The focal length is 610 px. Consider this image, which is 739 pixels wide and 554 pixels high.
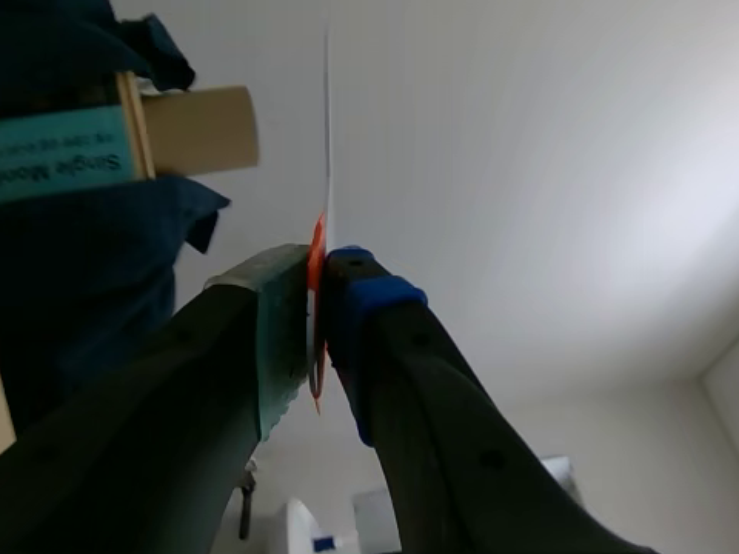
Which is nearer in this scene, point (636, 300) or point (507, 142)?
point (507, 142)

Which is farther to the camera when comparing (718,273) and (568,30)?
(718,273)

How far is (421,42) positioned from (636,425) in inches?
77.32

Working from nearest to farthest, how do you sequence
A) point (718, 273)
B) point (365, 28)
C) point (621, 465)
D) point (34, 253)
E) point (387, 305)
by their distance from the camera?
point (387, 305), point (34, 253), point (365, 28), point (718, 273), point (621, 465)

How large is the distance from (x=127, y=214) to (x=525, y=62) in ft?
2.62

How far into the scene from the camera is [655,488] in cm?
227.3

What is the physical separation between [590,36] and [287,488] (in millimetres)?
1992

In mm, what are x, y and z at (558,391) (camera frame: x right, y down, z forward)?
(718, 435, 2298)

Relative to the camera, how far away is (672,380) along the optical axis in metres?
2.37

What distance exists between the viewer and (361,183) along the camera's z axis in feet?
4.05

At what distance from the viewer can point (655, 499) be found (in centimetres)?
225.7

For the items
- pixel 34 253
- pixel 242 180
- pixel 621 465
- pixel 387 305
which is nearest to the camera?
pixel 387 305

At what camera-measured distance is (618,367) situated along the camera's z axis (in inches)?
86.22

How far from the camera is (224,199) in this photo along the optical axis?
2.167ft

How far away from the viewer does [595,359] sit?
6.928 ft

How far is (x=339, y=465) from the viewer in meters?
2.42

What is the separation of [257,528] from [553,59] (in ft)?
6.44

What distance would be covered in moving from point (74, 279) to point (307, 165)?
2.371ft

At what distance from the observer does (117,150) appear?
50.0 cm

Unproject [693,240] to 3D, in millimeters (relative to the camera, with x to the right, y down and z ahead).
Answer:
(864, -97, 1581)

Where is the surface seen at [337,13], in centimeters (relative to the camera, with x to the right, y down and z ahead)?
(-4.9, -41.2, 92.0)

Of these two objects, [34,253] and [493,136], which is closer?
[34,253]

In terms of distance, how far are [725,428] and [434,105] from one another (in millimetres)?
1991
